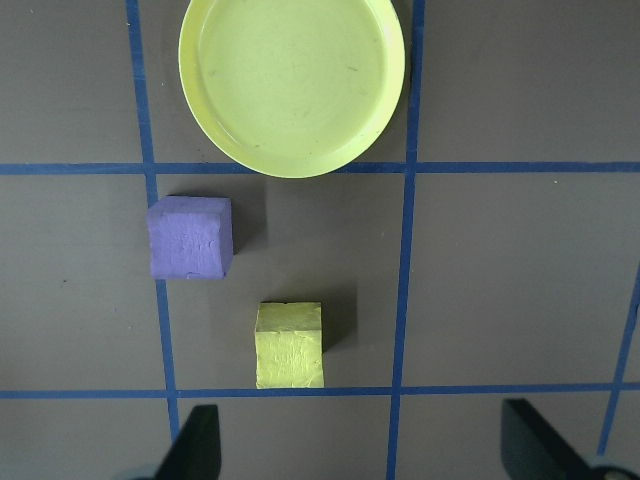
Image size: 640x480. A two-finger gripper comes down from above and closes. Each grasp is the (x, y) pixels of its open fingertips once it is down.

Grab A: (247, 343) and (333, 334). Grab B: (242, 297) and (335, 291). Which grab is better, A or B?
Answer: A

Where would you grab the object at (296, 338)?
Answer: [[249, 344], [333, 342]]

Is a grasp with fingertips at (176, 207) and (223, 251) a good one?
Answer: No

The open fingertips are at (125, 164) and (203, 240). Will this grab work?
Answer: No

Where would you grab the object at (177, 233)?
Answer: [[161, 193], [236, 265]]

